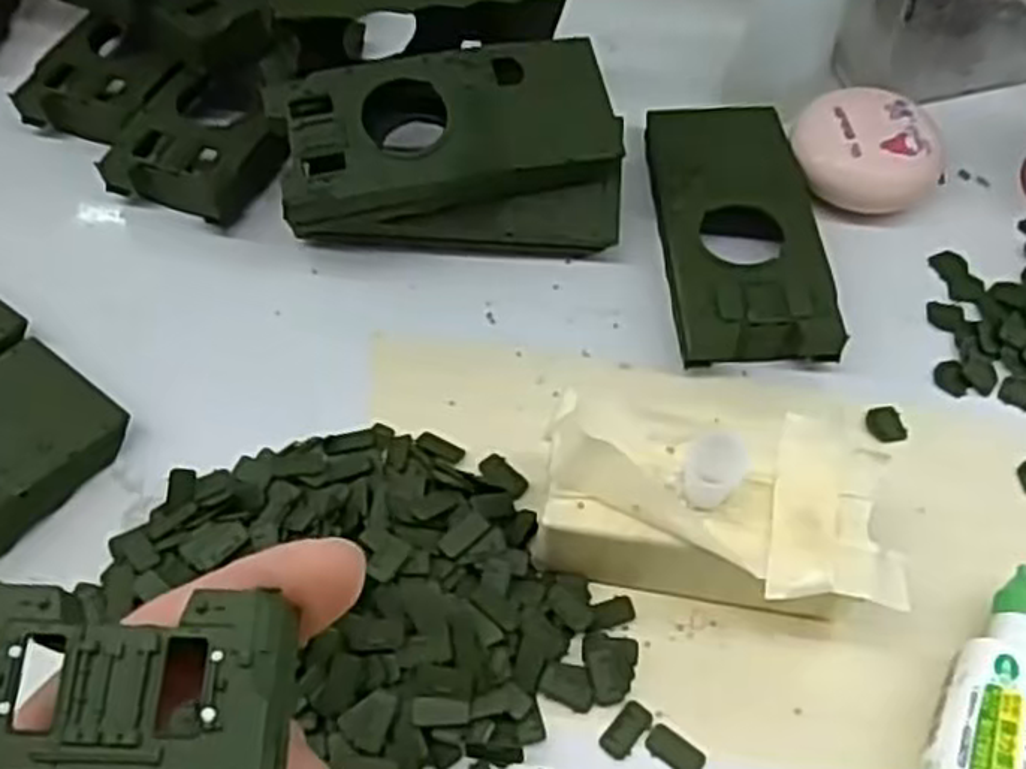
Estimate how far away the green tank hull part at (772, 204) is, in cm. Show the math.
Opposite edges: (722, 107), (766, 360)
True size: about 8.2 cm
Size in the image = sqrt((766 - 722)^2 + (360 - 107)^2) = 257 px
Focal length: about 1000 px
Depth = focal length * true size / size in the image = 1000 * 8.2 / 257 = 31.9 cm
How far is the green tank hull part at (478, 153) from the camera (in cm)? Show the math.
Opposite edges: (281, 183), (622, 123)
True size: about 10.8 cm
Size in the image = sqrt((622 - 281)^2 + (183 - 123)^2) = 346 px
Depth = focal length * true size / size in the image = 1000 * 10.8 / 346 = 31.2 cm
